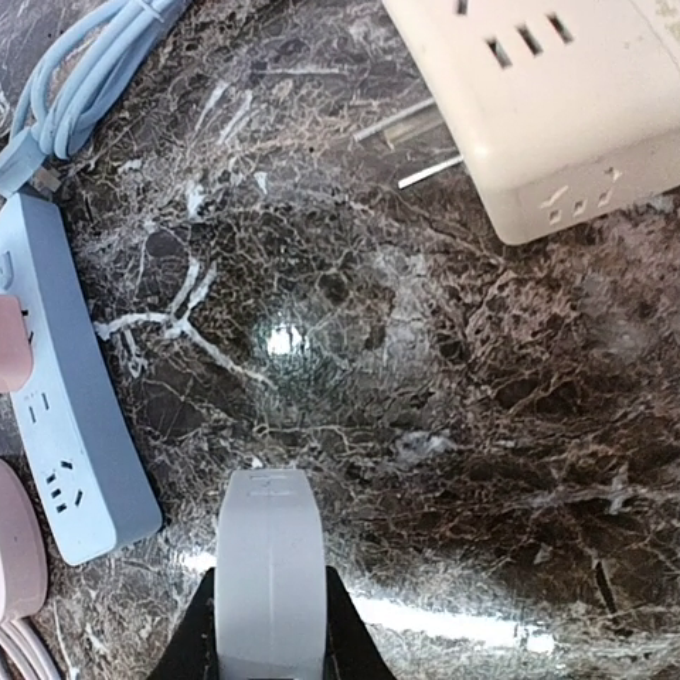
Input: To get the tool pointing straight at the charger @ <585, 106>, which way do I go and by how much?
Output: 5.0 centimetres to the right and 9.5 centimetres up, roughly.
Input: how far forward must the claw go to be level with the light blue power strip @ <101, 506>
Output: 5.6 centimetres.
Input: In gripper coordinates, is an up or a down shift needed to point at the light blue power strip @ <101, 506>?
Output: For pointing at the light blue power strip @ <101, 506>, the required vertical shift in gripper coordinates is down.
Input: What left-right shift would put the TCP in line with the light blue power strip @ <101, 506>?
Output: 6.0 centimetres to the left to line up with the light blue power strip @ <101, 506>.
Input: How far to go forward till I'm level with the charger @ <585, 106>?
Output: Roughly 0.8 centimetres ahead of the tips.
